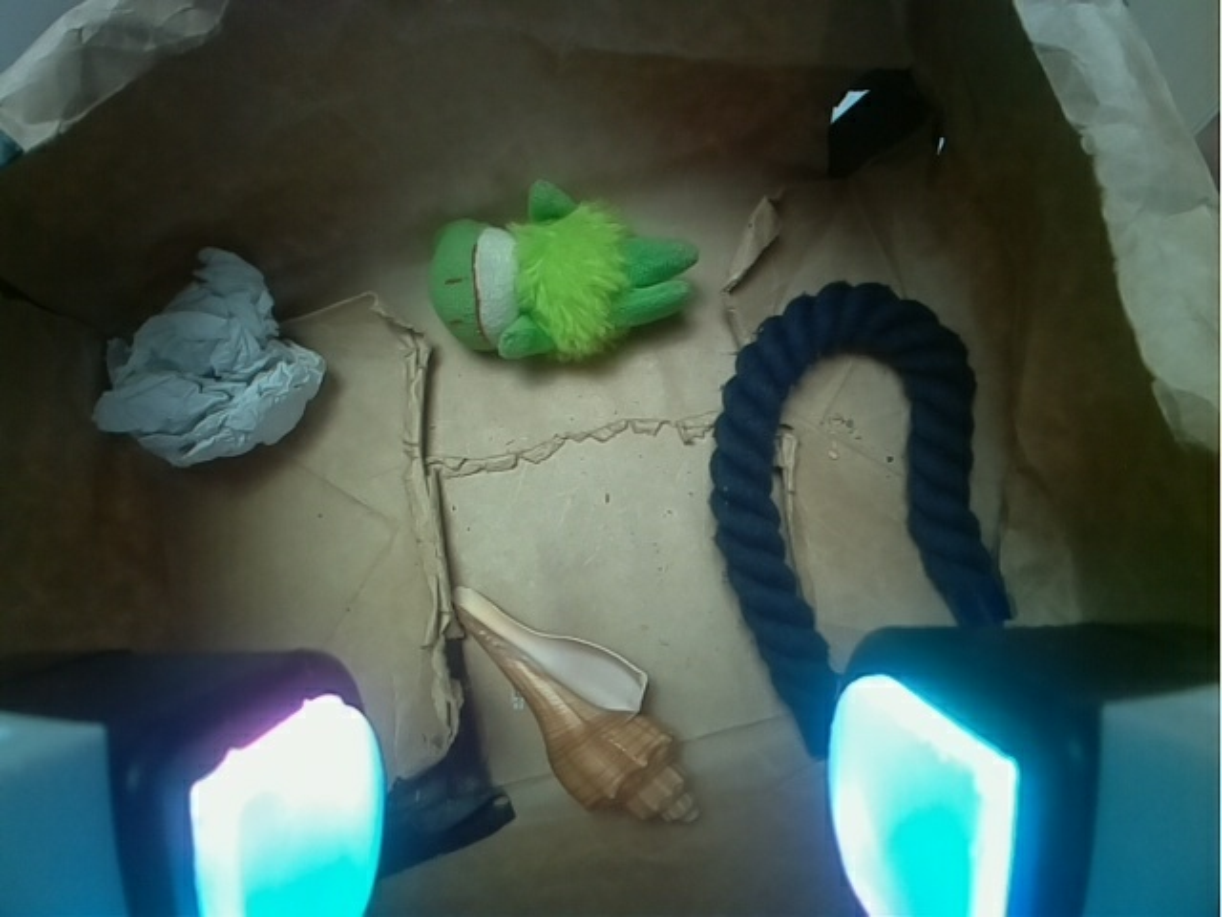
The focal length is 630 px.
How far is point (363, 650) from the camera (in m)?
0.180
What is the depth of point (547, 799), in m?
0.166
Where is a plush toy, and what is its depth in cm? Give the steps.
Pixel: (558, 285)
Edges: (440, 238), (652, 321)
Size in the image = √((652 − 440)² + (321 − 238)²) = 228 px
True size ≈ 6.7 cm
Depth = focal length × true size / size in the image = 630 × 6.7 / 228 = 18.5 cm
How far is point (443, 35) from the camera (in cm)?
15.4
